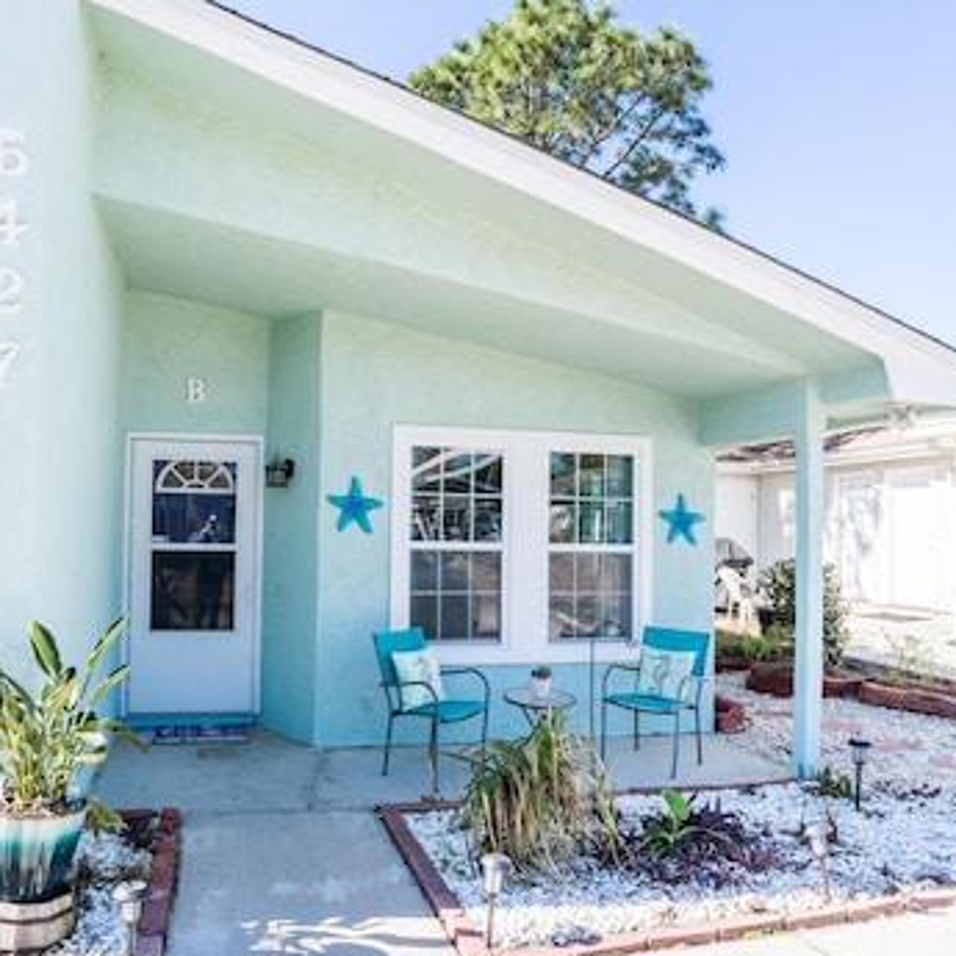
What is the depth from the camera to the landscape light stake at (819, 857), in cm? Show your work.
Opposite edges: (814, 823), (828, 901)
True size parallel to the image plane: about 38.4 cm
Size in the image = sqrt((828 - 814)^2 + (901 - 823)^2) = 79 px
Focal length: about 830 px
Depth = focal length * true size / size in the image = 830 * 38.4 / 79 = 403.4 cm
